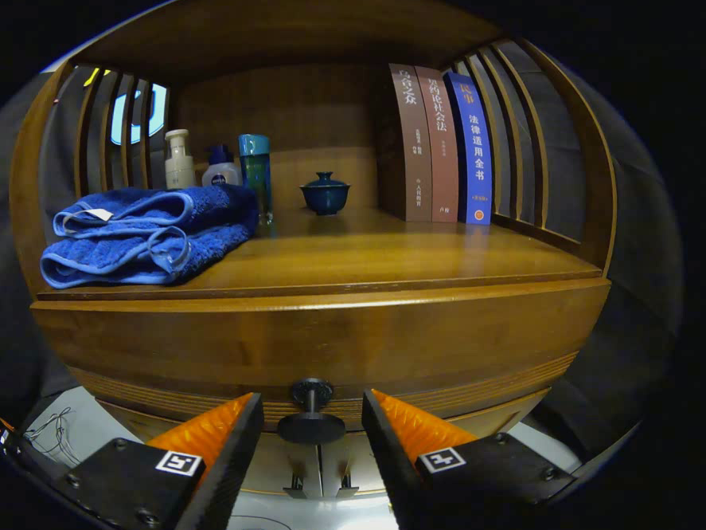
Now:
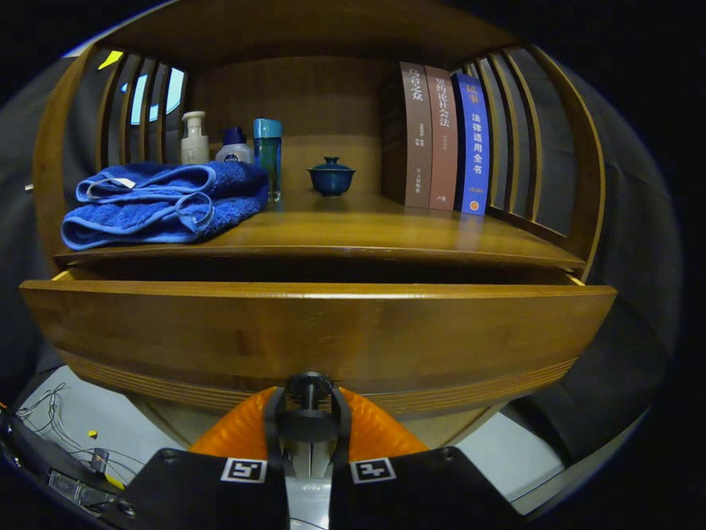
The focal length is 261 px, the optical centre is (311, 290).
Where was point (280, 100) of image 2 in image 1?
[267, 113]
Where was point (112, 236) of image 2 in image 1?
[89, 275]
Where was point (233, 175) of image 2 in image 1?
[215, 201]
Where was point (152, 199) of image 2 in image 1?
[126, 234]
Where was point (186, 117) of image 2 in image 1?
[169, 136]
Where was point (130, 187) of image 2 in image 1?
[106, 219]
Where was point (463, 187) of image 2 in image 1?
[466, 196]
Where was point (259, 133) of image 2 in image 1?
[246, 150]
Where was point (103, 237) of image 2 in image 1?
[81, 276]
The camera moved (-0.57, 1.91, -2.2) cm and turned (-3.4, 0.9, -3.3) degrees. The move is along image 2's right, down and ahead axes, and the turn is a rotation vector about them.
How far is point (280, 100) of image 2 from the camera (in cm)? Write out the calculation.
In image 1: (267, 113)
Lens distortion: too large to triangulate
Depth ≈ 35.5 cm
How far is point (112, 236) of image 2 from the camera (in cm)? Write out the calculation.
In image 1: (89, 275)
Lens distortion: too large to triangulate
Depth ≈ 15.8 cm
